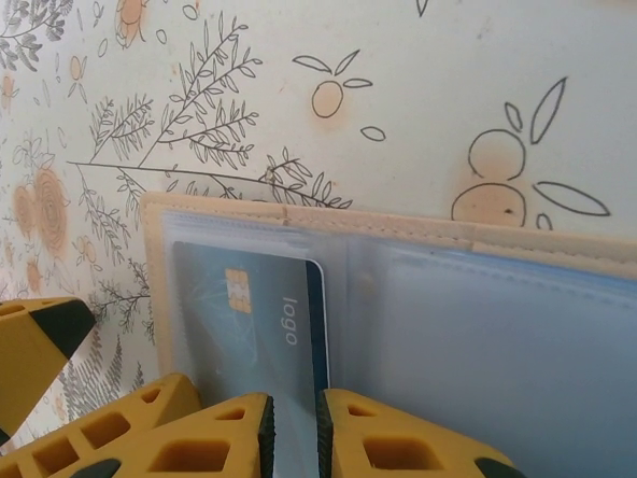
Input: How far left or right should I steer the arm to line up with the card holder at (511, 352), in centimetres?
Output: right: 3.9cm
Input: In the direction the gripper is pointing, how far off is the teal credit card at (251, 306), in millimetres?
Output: 28mm
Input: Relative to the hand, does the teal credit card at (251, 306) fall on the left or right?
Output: left
